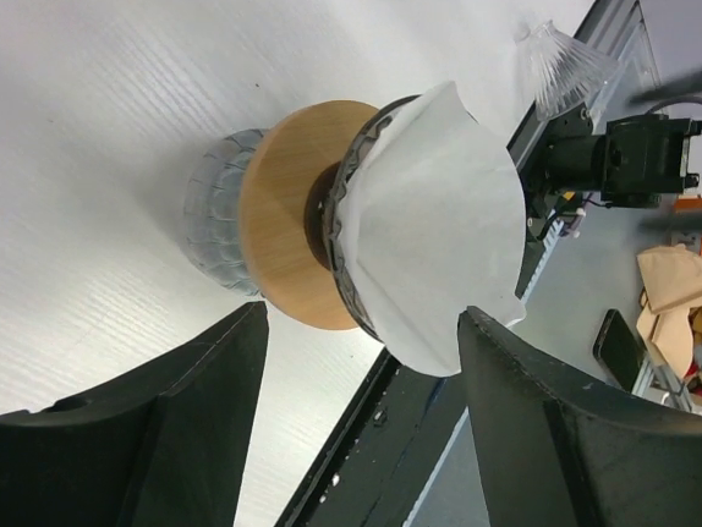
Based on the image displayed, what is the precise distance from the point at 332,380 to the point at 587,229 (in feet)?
1.450

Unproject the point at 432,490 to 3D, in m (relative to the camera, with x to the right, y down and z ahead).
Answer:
(0.084, 0.234, 0.491)

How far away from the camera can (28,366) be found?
25.9cm

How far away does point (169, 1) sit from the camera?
27.8cm

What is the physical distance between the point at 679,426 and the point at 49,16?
1.011 feet

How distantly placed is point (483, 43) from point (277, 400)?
381mm

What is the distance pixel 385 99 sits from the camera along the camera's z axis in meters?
0.391

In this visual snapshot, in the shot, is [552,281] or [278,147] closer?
[278,147]

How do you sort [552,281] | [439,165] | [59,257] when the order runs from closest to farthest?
[439,165] → [59,257] → [552,281]

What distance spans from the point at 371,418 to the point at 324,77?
0.952ft

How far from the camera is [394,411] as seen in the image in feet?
1.458

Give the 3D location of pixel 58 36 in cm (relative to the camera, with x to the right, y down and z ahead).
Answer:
(-15.3, -11.9, 24.8)

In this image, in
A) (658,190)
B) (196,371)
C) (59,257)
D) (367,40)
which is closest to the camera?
(196,371)

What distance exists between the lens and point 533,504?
0.274 ft

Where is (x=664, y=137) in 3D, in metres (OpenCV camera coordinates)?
(0.283, -0.114, 0.422)

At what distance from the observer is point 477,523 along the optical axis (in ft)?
1.810

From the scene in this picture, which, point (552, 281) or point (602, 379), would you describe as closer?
point (552, 281)

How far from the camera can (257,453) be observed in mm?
360

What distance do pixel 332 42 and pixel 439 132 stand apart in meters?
0.206

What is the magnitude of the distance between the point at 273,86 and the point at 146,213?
12.2 centimetres

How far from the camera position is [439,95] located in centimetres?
17.6

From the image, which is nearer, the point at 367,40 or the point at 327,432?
the point at 367,40

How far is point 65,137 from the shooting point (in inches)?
10.07
